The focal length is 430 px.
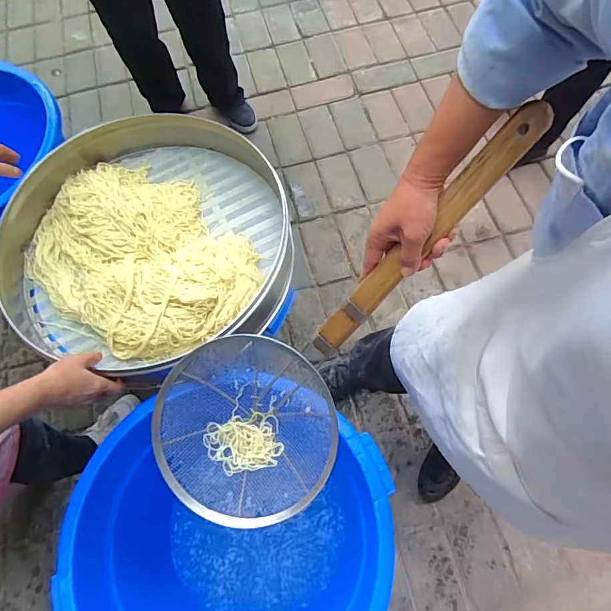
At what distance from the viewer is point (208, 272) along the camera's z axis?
784 millimetres

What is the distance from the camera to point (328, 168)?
161.3cm

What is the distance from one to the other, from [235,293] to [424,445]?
76.1 cm

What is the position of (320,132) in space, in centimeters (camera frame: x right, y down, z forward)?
(5.9, -67.0, 167.9)

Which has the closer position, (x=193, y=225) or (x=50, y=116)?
(x=193, y=225)

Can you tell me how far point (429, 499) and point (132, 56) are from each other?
1.686 metres

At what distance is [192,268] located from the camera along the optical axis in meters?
0.780

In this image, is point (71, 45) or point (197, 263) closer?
point (197, 263)

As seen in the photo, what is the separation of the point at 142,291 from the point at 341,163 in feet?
3.506

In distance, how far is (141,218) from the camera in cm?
84.2

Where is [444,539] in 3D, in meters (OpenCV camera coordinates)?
(0.360, 0.606, 1.129)

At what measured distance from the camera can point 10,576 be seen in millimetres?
1133

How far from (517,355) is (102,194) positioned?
0.806 m

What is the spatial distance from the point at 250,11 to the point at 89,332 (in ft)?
5.752

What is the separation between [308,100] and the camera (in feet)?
5.764

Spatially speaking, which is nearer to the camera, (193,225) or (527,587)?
(193,225)

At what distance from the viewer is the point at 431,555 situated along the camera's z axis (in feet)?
3.647

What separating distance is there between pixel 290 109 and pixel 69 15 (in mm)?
1163

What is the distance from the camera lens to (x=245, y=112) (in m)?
1.675

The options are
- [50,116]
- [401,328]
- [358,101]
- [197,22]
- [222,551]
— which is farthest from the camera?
[358,101]

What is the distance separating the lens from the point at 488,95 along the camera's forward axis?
15.57 inches

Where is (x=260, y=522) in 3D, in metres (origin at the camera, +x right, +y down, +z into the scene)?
(-0.064, 0.308, 0.616)

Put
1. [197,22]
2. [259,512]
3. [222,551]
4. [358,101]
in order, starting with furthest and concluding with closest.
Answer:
[358,101], [197,22], [222,551], [259,512]
